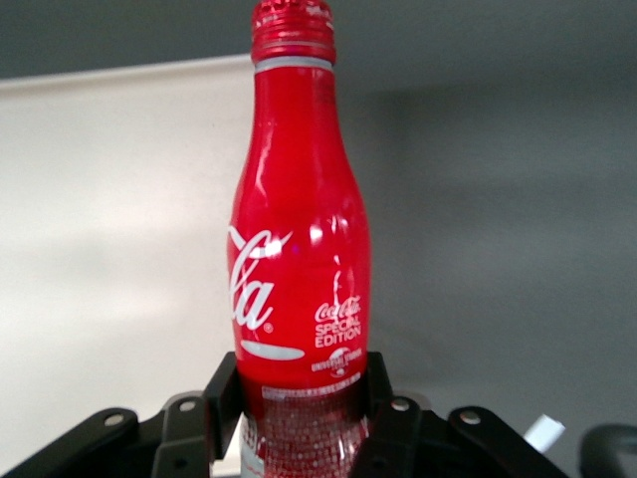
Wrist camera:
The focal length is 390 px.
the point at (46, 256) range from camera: 0.25 metres
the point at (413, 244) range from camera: 0.25 metres
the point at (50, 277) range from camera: 0.25 metres
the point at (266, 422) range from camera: 0.12 metres
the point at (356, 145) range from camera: 0.24 metres
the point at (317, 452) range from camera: 0.12 metres
